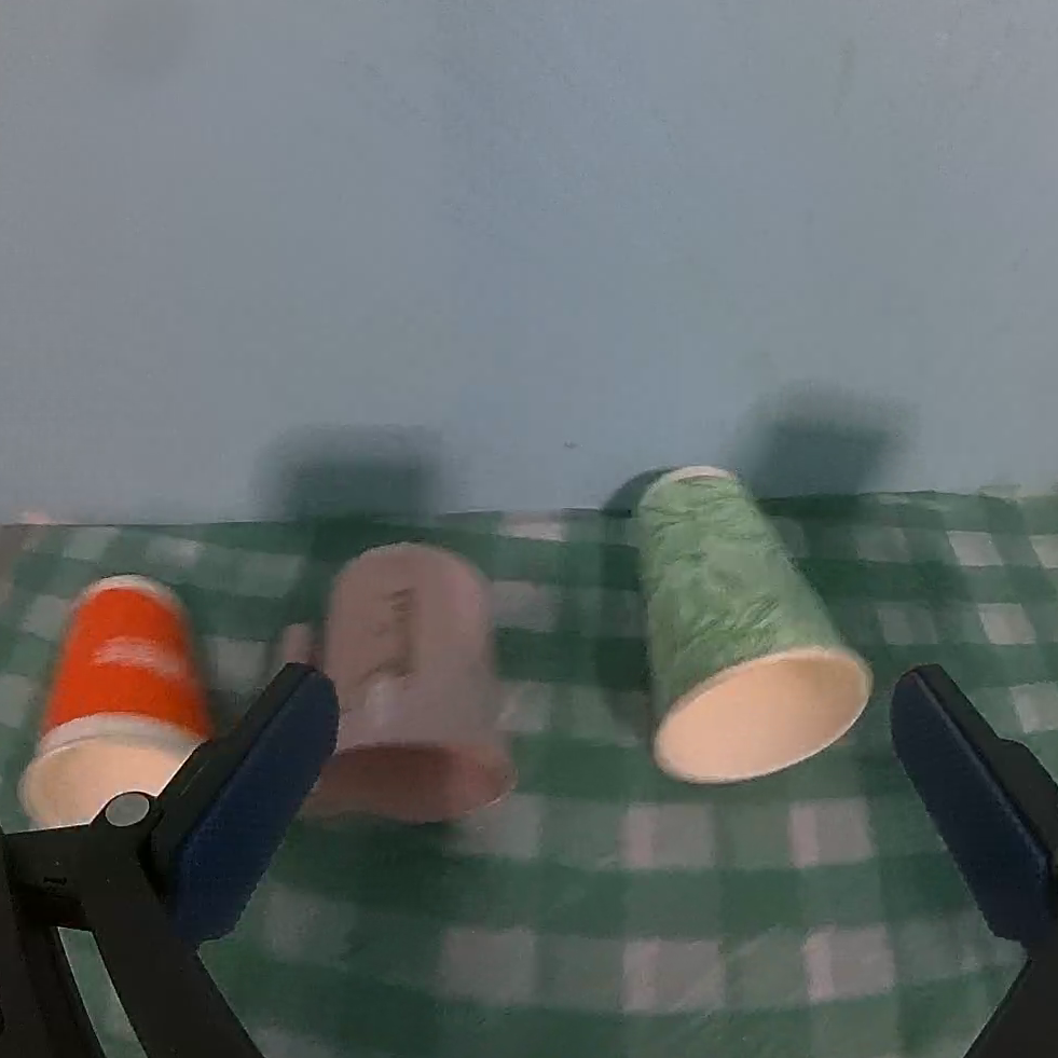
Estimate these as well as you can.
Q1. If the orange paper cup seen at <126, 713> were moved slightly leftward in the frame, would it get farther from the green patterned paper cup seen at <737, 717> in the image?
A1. yes

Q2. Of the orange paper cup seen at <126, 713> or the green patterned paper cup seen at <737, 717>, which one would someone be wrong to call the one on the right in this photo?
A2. the orange paper cup

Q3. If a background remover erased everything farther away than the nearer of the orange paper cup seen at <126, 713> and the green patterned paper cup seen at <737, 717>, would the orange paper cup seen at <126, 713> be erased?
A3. no

